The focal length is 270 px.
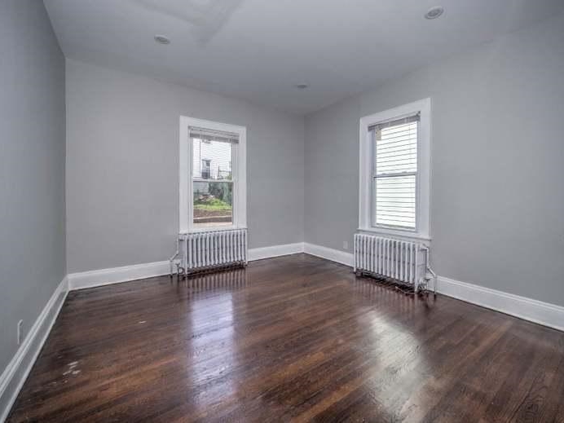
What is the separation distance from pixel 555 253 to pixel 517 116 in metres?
1.37

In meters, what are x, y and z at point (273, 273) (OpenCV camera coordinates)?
(-0.13, 0.97, 4.22)

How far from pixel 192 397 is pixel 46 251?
199 centimetres

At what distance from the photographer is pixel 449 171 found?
3.29 m

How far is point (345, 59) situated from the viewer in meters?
3.35

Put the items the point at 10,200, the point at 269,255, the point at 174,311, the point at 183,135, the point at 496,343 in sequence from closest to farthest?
the point at 10,200
the point at 496,343
the point at 174,311
the point at 183,135
the point at 269,255

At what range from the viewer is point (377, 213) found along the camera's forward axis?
4292 millimetres

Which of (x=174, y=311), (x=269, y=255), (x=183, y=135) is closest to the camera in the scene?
(x=174, y=311)

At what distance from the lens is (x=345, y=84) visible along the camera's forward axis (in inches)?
160

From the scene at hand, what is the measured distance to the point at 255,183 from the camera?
16.5ft

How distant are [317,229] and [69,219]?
3920 mm

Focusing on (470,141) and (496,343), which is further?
(470,141)

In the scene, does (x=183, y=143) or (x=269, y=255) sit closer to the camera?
(x=183, y=143)

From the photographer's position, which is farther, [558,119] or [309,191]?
[309,191]

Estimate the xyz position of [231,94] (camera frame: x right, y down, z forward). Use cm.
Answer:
(-84, -194, 446)

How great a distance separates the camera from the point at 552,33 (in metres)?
2.52

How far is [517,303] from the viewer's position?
2727 mm

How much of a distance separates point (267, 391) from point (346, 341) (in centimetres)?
86

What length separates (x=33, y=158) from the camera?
6.95 feet

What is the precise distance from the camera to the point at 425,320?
2.63 metres

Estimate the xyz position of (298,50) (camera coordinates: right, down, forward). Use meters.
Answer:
(0.20, -1.88, 3.16)

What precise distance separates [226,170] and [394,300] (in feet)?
10.8

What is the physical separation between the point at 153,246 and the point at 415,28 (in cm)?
423
